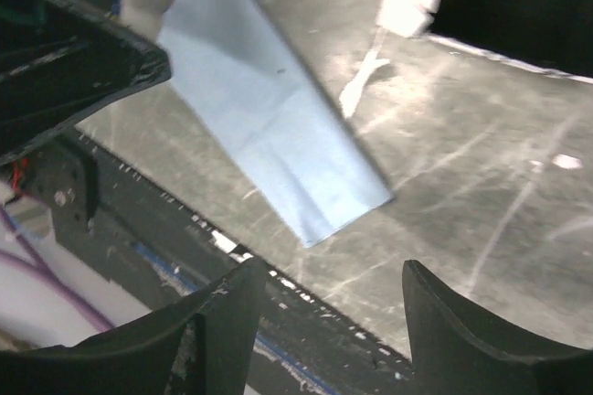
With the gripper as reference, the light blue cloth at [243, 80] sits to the left.
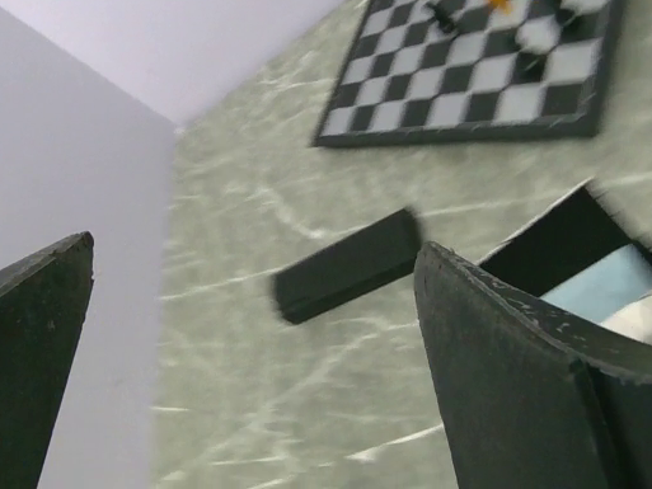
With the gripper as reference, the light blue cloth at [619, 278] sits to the right.
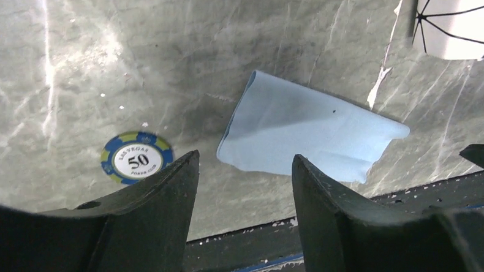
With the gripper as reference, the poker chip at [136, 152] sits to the left.
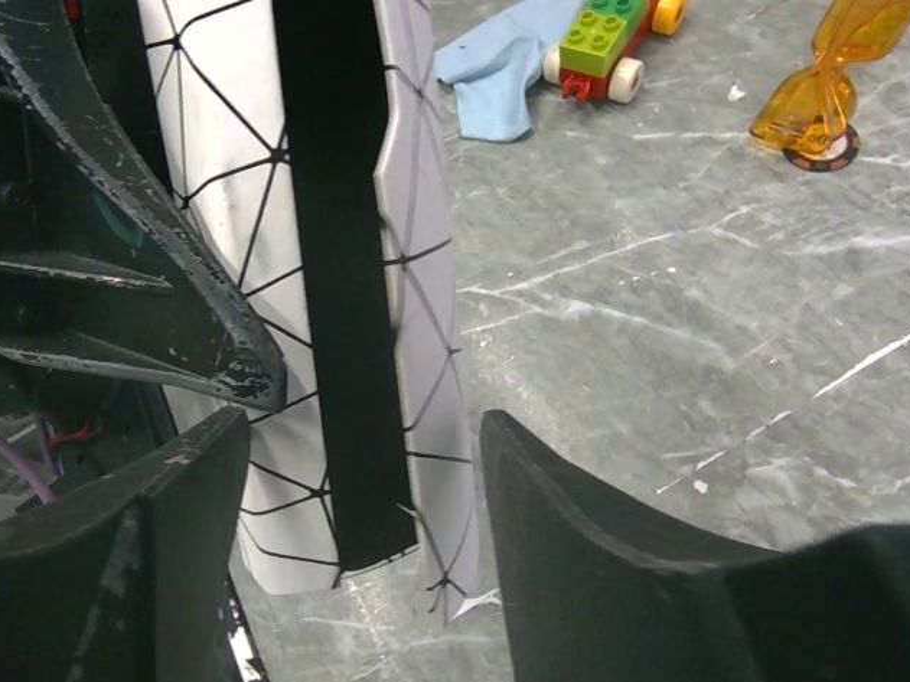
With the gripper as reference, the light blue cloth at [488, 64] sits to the right.
